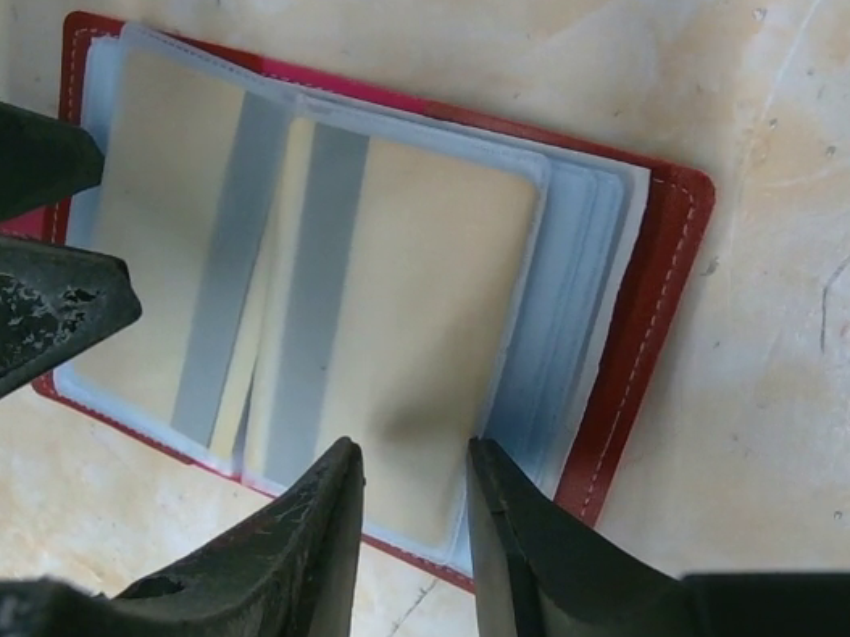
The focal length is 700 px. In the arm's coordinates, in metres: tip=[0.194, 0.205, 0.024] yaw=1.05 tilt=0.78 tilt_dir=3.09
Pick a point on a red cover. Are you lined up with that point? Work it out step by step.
Red cover: at (679, 204)
Where the gripper would land if lowered vertically: (428, 442)
Gap right in the image ≈ 0.049 m
Gap up in the image ≈ 0.051 m
Image right, in the arm's axes = (cos(yaw), sin(yaw)) = (cos(1.05), sin(1.05)) = (0.498, 0.867)
Image up, in the arm's axes = (-sin(yaw), cos(yaw)) = (-0.867, 0.498)
Move = gap right × image right + gap up × image up = 0.049 × (0.498, 0.867) + 0.051 × (-0.867, 0.498) = (-0.020, 0.068) m
Target = tip + move = (0.194, 0.205) + (-0.020, 0.068) = (0.174, 0.273) m
Length of the move = √((-0.020)² + 0.068²) = 0.071 m
Lined up (within 0.02 m)? 0.071 ≥ 0.02, so no
